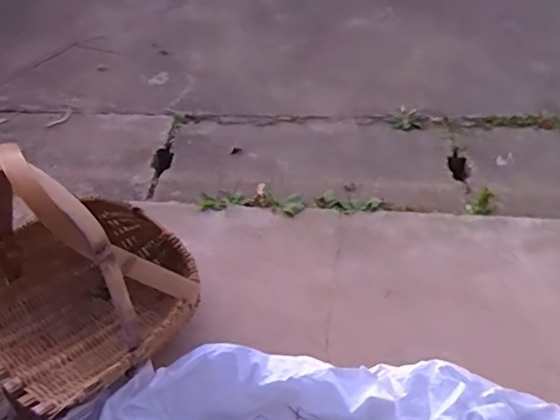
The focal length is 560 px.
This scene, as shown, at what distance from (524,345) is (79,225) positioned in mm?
839

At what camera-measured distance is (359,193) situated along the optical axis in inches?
56.61

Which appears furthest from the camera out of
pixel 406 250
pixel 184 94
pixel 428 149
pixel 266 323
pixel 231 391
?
pixel 184 94

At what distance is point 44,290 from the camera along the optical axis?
1134 millimetres

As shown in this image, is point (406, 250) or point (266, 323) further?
point (406, 250)

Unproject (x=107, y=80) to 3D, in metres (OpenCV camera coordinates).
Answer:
(-0.596, -0.449, 1.906)

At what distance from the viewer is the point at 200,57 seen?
1.933 m

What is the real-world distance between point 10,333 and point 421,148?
1.165m

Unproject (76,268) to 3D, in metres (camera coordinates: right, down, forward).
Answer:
(-0.431, 0.123, 1.153)

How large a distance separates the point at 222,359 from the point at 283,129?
91.1cm

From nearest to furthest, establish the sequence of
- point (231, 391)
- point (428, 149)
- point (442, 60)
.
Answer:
point (231, 391) → point (428, 149) → point (442, 60)

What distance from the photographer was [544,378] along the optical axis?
1040mm

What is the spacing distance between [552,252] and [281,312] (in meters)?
0.603

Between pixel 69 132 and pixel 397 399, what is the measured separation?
123.9 cm

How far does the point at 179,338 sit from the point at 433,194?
0.763m

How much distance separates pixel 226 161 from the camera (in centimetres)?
157.8

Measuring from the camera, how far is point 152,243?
3.890 ft

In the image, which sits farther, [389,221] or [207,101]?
[207,101]

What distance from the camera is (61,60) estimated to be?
1.942 meters

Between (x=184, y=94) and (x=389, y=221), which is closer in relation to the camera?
(x=389, y=221)

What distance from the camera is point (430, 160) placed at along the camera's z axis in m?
1.590

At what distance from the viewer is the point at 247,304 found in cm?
117.3

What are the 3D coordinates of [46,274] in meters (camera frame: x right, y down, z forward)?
(-0.485, 0.133, 1.128)
